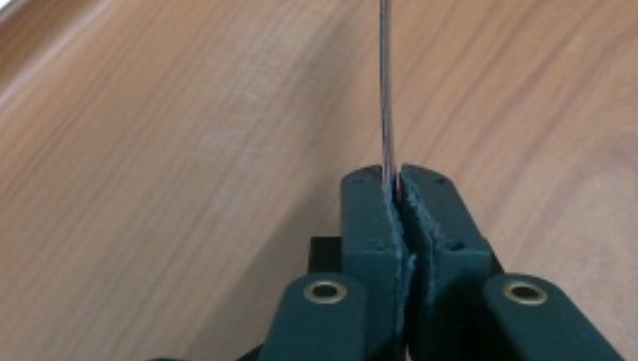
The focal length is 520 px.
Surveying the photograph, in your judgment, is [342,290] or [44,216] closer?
[342,290]

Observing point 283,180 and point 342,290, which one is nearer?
point 342,290

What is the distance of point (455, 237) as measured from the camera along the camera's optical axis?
7.7 cm

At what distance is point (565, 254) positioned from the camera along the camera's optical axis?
0.119 meters

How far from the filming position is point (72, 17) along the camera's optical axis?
0.134 m

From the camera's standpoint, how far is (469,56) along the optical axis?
0.463 feet

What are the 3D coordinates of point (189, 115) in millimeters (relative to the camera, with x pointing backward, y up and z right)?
(-127, 16, -31)

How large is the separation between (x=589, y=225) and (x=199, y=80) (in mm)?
102

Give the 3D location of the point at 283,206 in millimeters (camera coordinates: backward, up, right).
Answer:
(-119, -6, -8)

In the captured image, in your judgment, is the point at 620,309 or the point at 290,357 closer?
the point at 290,357

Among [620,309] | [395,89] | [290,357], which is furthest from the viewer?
[395,89]

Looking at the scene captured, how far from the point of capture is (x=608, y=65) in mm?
143

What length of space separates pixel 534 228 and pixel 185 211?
8.1 cm

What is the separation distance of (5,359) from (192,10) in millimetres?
92

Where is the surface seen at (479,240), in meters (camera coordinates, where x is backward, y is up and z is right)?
(-0.076, -0.009, 0.024)

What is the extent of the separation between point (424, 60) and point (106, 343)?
0.334 feet

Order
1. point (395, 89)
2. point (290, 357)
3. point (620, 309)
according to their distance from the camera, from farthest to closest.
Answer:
1. point (395, 89)
2. point (620, 309)
3. point (290, 357)

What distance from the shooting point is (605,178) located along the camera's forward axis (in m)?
0.128

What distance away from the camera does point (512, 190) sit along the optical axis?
125mm

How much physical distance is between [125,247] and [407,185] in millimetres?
62

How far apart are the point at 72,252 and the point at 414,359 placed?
7.5 centimetres

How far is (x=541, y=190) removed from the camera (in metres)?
0.125

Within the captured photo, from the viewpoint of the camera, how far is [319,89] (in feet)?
0.437
